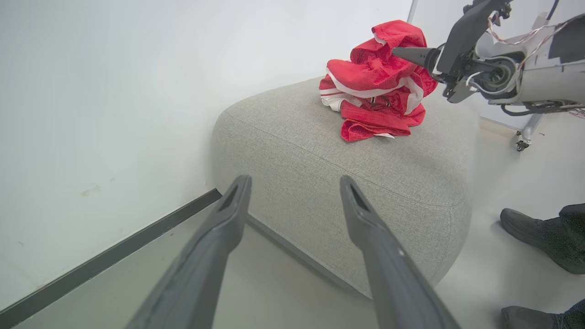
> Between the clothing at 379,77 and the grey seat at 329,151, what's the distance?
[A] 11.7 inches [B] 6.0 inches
B
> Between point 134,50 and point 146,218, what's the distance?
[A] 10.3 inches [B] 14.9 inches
B
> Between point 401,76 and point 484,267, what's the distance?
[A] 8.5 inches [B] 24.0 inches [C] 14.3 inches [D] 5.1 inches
B
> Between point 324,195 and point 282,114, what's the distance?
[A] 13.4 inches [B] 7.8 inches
B
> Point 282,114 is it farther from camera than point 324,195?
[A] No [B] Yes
B
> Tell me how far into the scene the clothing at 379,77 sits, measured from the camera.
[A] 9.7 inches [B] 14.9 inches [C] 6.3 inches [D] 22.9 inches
B
